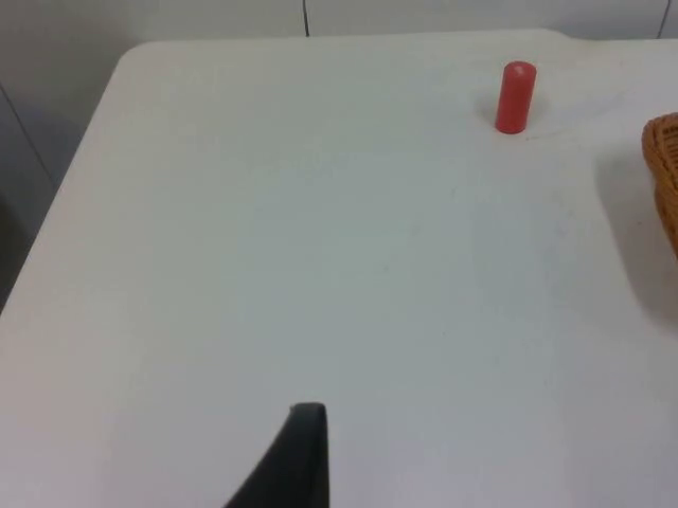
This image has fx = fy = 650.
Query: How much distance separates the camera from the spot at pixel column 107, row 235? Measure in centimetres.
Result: 56.2 centimetres
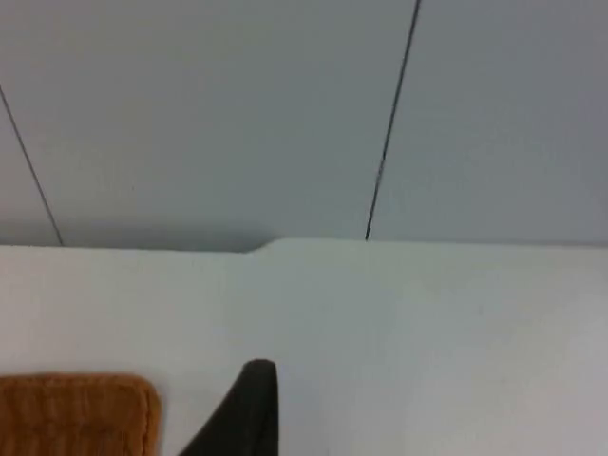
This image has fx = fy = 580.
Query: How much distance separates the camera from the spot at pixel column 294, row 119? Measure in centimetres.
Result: 61.9 centimetres
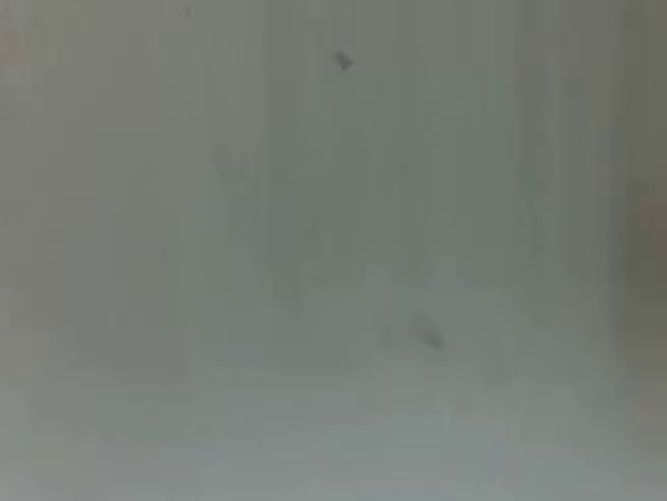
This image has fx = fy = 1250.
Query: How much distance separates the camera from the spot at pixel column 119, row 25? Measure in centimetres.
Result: 23.3 centimetres
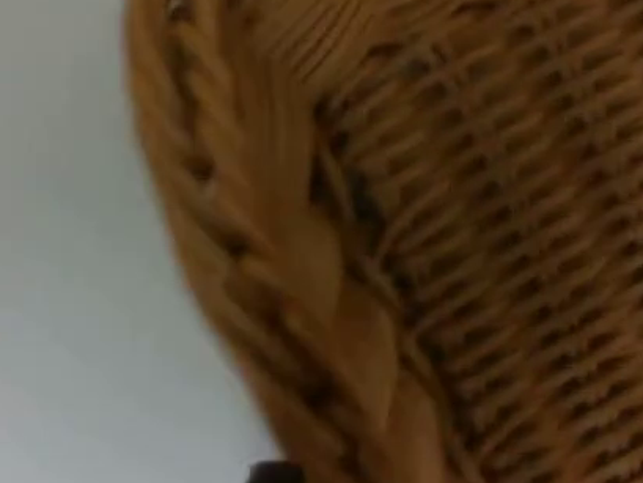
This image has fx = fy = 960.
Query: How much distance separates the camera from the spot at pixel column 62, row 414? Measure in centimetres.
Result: 19.0 centimetres
